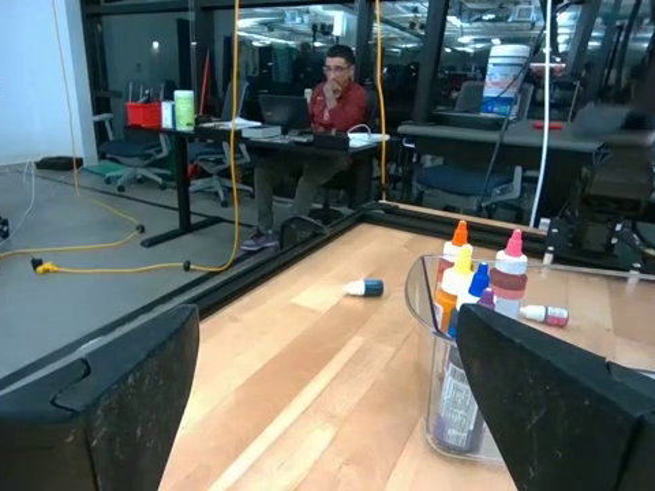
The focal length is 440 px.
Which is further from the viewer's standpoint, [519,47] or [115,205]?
[115,205]

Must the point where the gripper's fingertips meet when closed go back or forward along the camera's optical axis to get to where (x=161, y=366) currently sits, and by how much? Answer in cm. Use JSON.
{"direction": "back", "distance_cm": 3.1}

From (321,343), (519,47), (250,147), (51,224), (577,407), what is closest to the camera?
(577,407)

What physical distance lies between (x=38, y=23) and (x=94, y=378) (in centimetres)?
518.6

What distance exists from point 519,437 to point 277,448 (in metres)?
0.265

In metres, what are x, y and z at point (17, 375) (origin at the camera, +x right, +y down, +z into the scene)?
(-1.188, 0.499, 1.578)

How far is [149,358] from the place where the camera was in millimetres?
74

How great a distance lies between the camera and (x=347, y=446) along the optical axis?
0.324 meters

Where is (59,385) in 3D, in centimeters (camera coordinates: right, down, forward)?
(-3.9, 2.1, 6.1)

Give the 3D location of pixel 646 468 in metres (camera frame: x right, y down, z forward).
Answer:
(0.041, 0.029, 0.060)

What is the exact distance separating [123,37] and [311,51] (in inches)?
83.56

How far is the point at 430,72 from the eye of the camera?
1137 millimetres

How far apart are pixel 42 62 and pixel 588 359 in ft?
17.062

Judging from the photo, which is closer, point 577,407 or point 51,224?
point 577,407

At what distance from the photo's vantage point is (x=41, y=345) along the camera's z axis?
5.829 feet

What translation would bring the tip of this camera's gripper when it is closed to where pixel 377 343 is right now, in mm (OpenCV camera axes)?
(49, 80, 348)

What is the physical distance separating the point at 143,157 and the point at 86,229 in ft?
4.784

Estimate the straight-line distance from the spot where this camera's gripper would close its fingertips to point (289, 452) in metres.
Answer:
0.241

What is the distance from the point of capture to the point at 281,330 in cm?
46.5

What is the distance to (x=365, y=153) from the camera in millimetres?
2260

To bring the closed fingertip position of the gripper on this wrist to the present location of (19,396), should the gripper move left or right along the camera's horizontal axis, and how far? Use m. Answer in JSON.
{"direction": "left", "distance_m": 0.044}

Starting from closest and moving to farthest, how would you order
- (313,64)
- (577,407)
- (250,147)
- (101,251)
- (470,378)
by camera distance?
(577,407), (470,378), (250,147), (101,251), (313,64)

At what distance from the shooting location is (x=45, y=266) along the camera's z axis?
2.451 m

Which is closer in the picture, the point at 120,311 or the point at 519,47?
the point at 519,47

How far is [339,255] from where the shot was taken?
0.678 meters

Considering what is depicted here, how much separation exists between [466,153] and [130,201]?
3.439m

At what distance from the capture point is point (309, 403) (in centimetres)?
36.4
